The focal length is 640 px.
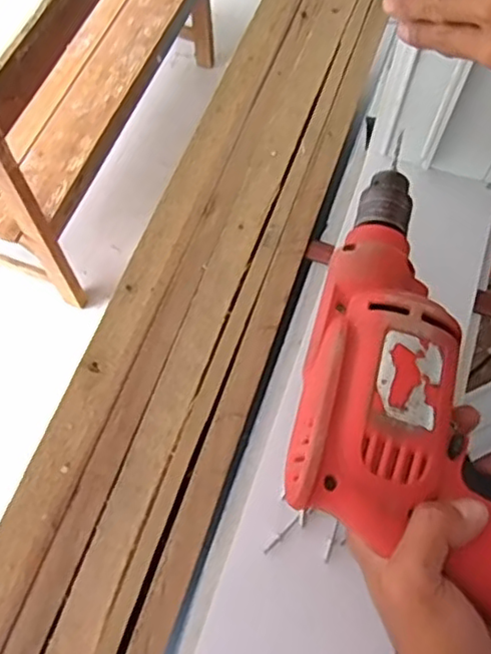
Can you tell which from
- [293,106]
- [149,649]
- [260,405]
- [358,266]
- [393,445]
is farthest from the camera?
[293,106]

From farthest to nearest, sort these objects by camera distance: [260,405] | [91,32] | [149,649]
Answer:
[91,32] → [260,405] → [149,649]

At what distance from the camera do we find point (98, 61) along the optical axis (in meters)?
1.569

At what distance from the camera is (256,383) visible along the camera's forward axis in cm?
46.3

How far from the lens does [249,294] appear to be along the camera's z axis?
47.9 cm

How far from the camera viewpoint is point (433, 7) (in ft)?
1.090

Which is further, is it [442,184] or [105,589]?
[442,184]

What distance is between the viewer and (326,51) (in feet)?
1.929

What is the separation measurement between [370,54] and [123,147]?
1.419 metres

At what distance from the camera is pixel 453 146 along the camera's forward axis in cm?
46.9

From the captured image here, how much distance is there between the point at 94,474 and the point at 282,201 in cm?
25.0

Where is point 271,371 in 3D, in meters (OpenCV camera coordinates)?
(0.018, 0.031, 0.471)

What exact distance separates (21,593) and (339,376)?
0.258 metres

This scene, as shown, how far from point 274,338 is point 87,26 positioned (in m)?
1.437

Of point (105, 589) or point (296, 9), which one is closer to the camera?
point (105, 589)

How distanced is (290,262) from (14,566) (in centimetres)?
28.6

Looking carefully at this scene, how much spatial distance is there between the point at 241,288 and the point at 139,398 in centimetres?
11.1

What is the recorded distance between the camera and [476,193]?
1.582 ft

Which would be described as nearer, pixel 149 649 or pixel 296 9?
pixel 149 649

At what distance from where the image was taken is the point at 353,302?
13.91 inches

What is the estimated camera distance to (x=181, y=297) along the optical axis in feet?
1.622

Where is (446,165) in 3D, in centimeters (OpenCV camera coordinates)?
(15.2, -12.3, 48.2)

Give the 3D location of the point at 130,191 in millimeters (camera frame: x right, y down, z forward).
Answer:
(-344, -405, 1869)
